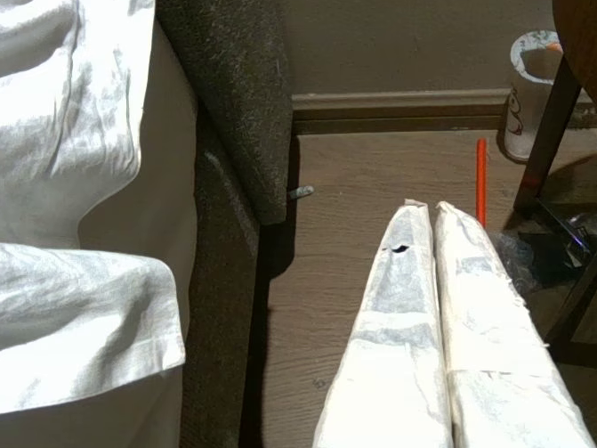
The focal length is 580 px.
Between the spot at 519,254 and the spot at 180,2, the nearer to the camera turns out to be the spot at 180,2.
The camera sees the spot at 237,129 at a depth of 57.9 centimeters.
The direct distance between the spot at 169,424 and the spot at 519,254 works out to 57.2 centimeters.
